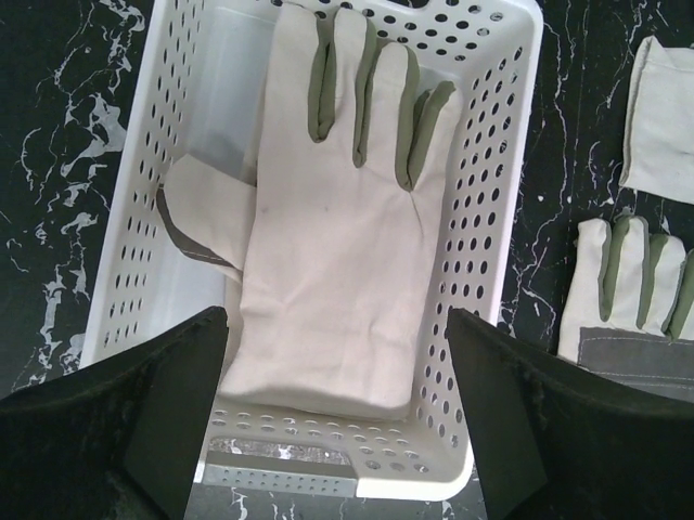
If the arm reached for the image centre instead of the fabric seen at [658, 143], which way would it be off from the fabric seen at [658, 143], right or left? left
As a diptych made by cutting this image in two, which panel omits the fabric seen at [658, 143], right or left? left
